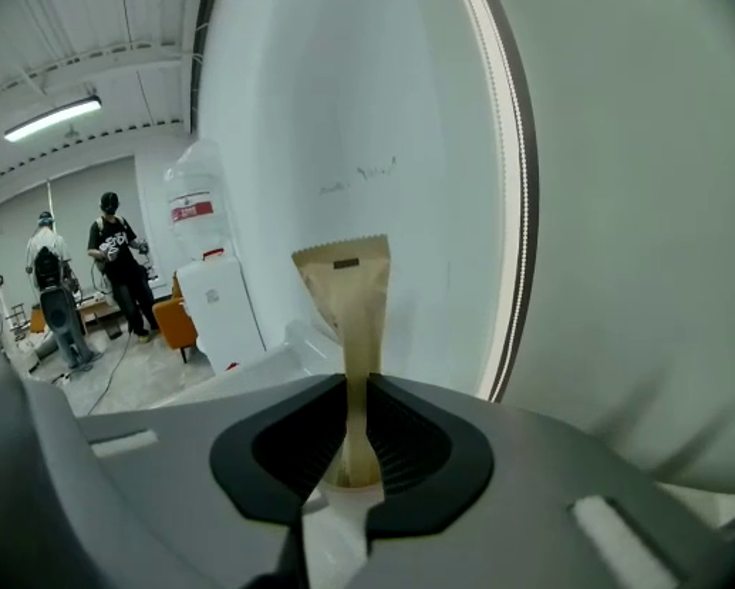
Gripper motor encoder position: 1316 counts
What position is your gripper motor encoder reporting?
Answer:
The gripper motor encoder is reporting 1316 counts.
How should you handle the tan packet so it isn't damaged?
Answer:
Hold it with a gentle, steady grip so the thin wrapper doesn't crumple or tear.
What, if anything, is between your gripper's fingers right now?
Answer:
A tan, paper-like packet with a zigzag top edge is held between my black fingers.
Of the spot at pixel (289, 114) and the point at (351, 315), which is a longer way from the camera? Reply in plain English.
Answer:
The spot at pixel (289, 114).
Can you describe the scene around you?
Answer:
I'm in a white-walled room with a lit ceiling lamp, and a pale wall with some faint marks is straight ahead of me. To the left there is a water dispenser with a large bottle on top and an orange chair near it. Two people are standing farther back, with a cable running across the floor.
